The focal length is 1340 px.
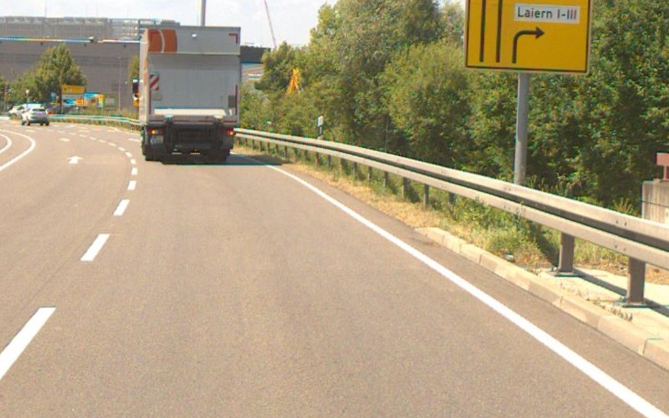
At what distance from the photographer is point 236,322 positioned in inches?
387

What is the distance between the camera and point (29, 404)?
697 cm

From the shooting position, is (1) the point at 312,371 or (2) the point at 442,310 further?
(2) the point at 442,310

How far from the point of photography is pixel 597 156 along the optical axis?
36.6 m

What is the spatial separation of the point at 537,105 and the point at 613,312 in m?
29.0

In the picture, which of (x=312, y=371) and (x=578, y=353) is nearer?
(x=312, y=371)

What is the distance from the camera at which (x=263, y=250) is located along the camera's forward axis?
48.0ft

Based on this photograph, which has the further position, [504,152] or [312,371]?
[504,152]

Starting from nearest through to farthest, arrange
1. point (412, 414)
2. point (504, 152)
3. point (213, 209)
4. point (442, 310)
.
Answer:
point (412, 414)
point (442, 310)
point (213, 209)
point (504, 152)

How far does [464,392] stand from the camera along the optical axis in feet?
24.4

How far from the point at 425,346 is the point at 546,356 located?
81cm

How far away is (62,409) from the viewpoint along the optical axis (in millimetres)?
6914

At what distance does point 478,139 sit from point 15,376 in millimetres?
40898

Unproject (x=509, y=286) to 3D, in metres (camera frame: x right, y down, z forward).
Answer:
(1.53, 0.64, 11.94)

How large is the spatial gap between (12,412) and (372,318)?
3642 millimetres

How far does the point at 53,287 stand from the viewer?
37.6 ft

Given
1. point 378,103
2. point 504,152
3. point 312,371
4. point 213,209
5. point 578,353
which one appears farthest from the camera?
point 378,103

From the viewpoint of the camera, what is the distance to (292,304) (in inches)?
415

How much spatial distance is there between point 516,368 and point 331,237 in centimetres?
829

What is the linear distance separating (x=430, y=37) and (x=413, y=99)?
10.5m

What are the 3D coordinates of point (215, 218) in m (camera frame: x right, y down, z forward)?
(-1.67, 0.12, 18.87)

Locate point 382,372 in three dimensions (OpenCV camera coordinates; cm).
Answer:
(28, 92, 800)

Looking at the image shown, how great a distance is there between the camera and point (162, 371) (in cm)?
789
